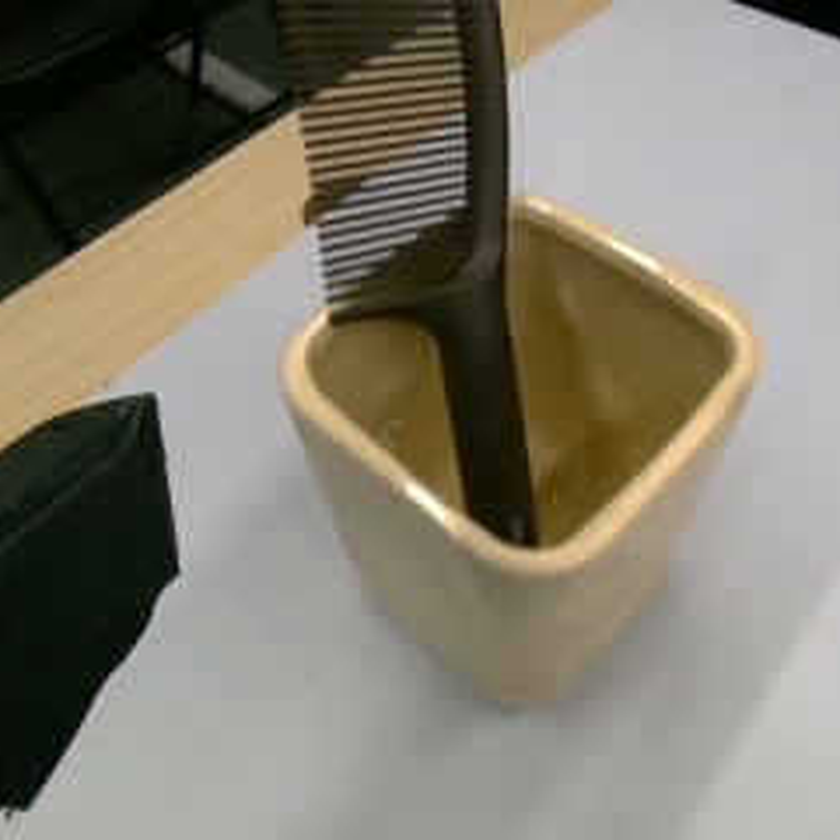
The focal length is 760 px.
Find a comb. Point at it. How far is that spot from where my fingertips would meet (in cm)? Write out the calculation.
Where the fingertips would meet: at (554, 433), depth ~ 11.2 cm
Comb: at (386, 253), depth ~ 16.8 cm
Ahead = object depth - fingertip depth = 16.8 - 11.2 = 5.6 cm
Right of the fingertips ~ -3.2 cm
Down from the fingertips ~ -3.9 cm
Distance = sqrt(ahead**2 + right**2 + down**2) = sqrt(5.6**2 + (-3.2)**2 + (-3.9)**2) = 7.5 cm
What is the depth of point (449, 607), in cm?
17.8
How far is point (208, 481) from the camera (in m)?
0.271
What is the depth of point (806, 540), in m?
0.255
